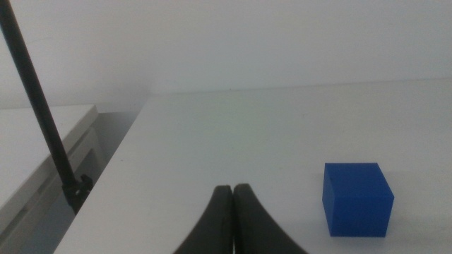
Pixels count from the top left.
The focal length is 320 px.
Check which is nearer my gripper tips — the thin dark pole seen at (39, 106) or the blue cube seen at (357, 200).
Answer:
blue cube
